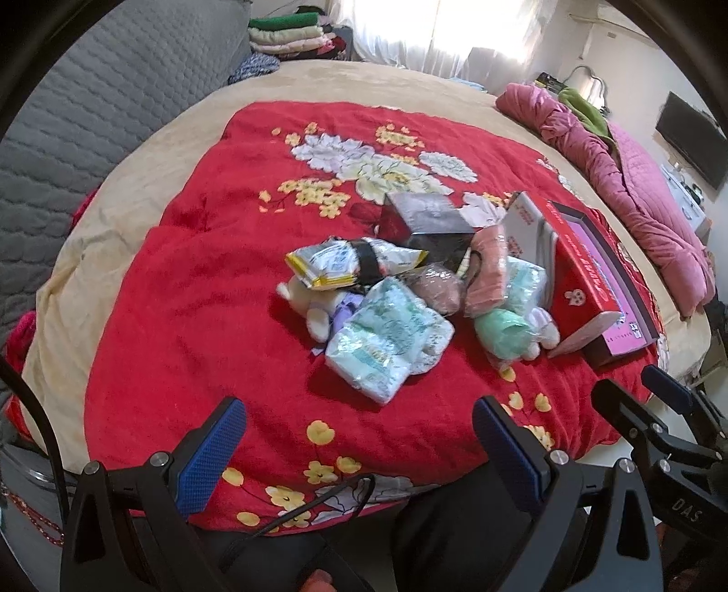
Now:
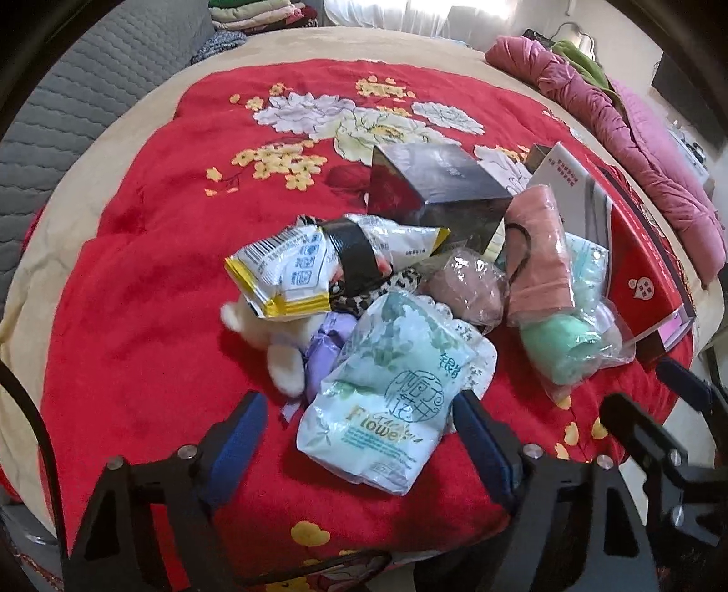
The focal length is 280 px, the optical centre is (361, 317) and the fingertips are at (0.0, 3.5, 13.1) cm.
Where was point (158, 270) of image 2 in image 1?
[223, 258]
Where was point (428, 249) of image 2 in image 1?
[412, 262]
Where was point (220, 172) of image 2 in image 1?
[270, 195]
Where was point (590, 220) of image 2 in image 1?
[540, 250]
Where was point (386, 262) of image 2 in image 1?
[385, 267]
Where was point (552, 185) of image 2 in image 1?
[505, 224]
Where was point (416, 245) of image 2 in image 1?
[405, 259]
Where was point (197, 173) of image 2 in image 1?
[250, 192]
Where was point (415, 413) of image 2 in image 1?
[395, 348]
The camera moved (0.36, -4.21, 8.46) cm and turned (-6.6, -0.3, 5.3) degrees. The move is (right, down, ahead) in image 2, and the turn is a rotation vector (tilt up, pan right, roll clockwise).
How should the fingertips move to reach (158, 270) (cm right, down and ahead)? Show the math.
Same point in image 1: (223, 258)
Lens distortion: too large to triangulate
Depth ~ 16.0 cm
Right of the camera ~ -14.6 cm
Down from the camera ~ -3.4 cm
From the fingertips = (right, down, depth) - fingertips = (-14.6, -3.4, 16.0) - (0.0, 3.5, 13.1) = (-14.6, -6.9, 2.9) cm
Is that point where the fingertips would close? no
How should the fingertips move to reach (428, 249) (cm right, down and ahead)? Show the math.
Same point in image 1: (412, 262)
Lens distortion: small
With the camera's turn undone = (412, 262) rotated by (6.6, 0.3, -5.3) degrees = (408, 223)
Shift in y = 223 - 249 = -26 px
Pixels from centre = 223 - 317 = -94 px
Depth = (focal length * move down - pixels from centre * move ahead) / shift = (280 * (-4.21) - (-94) * 8.46) / (-26) = (-1178.8 - (-795.24)) / (-26) = -383.56 / (-26) = 14.8 cm
Right of the camera ~ 3.7 cm
Down from the camera ~ -3.8 cm
From the fingertips = (right, down, depth) - fingertips = (3.7, -3.8, 14.8) - (0.0, 3.5, 13.1) = (3.7, -7.3, 1.7) cm
Is that point where the fingertips would close? no
